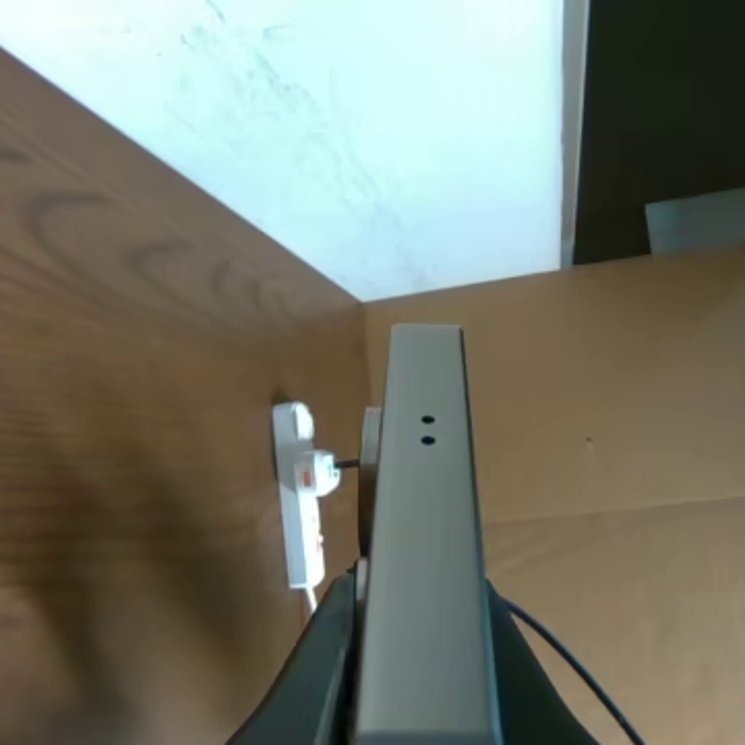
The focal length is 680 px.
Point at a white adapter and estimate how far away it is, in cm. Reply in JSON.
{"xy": [307, 466], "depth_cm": 73.9}
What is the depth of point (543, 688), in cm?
6.7
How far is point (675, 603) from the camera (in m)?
1.05
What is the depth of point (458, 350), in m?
0.12
